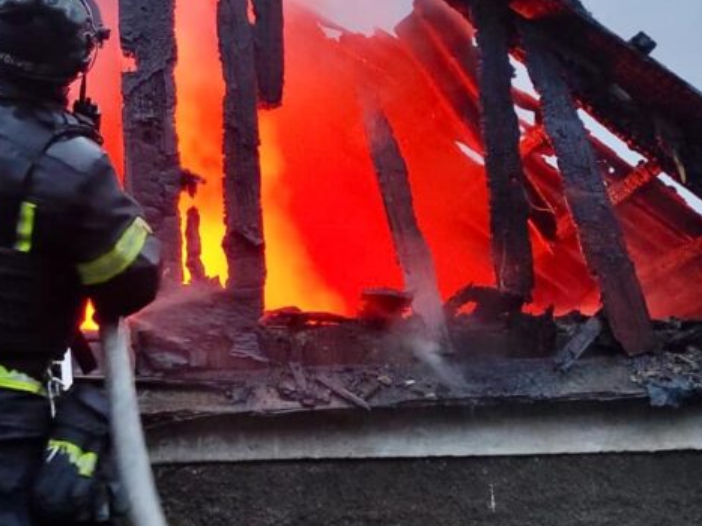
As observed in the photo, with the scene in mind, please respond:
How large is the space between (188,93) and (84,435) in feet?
10.9

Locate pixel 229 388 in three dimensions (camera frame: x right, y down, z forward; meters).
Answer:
(-0.46, 0.47, 3.75)

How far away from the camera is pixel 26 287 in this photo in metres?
2.82

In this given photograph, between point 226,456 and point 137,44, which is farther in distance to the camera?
point 137,44

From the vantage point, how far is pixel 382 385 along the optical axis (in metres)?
3.92

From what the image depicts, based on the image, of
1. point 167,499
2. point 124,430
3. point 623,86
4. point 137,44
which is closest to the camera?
point 124,430

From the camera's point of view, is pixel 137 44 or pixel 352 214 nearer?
pixel 137 44

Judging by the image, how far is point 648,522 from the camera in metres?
4.19

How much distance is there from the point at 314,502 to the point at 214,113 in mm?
2656

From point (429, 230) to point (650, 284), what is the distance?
1.22 m

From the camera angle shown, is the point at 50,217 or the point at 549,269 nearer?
the point at 50,217

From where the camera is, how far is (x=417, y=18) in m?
6.12

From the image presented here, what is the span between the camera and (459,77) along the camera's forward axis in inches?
234

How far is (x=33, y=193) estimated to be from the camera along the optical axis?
2.79 m

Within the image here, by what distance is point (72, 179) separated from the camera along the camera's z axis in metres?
2.79

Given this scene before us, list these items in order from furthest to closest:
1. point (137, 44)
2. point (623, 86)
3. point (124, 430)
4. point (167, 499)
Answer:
point (623, 86) → point (137, 44) → point (167, 499) → point (124, 430)

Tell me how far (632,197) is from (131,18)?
2.75m

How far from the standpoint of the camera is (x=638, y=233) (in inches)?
221

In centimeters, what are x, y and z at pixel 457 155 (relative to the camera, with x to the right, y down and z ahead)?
(61, -63, 616)

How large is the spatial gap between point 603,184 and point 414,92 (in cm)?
160

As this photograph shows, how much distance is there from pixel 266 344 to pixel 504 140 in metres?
1.75

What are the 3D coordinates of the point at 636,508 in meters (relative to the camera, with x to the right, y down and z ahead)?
(1.12, 0.99, 4.20)

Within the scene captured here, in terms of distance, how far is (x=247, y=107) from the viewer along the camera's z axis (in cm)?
452
